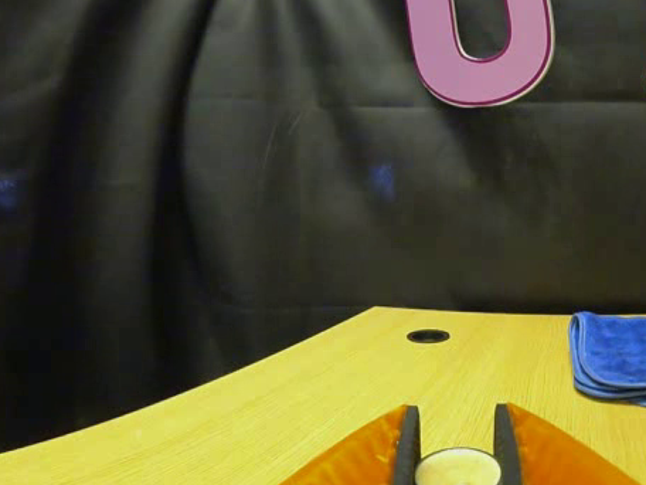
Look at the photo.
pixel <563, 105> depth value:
52.8 cm
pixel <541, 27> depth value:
46.0 cm
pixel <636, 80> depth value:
46.0 cm
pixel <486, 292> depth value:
63.2 cm
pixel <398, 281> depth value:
70.2 cm
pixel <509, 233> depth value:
60.2 cm
